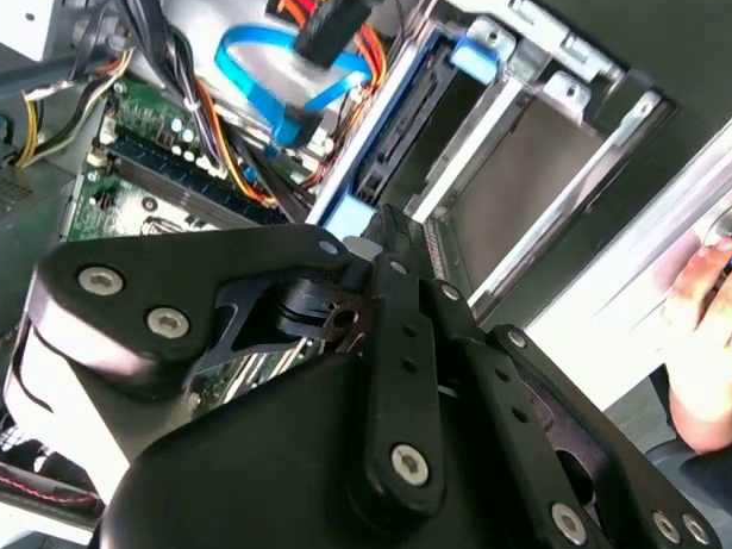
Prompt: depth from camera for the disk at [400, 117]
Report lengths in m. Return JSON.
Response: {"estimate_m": 0.187}

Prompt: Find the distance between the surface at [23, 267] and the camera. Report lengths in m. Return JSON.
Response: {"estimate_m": 0.344}

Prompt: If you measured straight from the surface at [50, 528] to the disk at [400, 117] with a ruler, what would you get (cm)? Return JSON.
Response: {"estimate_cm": 34.1}

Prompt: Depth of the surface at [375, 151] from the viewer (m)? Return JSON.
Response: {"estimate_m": 0.196}

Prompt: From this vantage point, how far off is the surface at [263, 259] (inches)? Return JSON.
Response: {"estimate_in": 4.0}

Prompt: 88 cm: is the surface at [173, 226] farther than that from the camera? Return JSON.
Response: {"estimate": false}

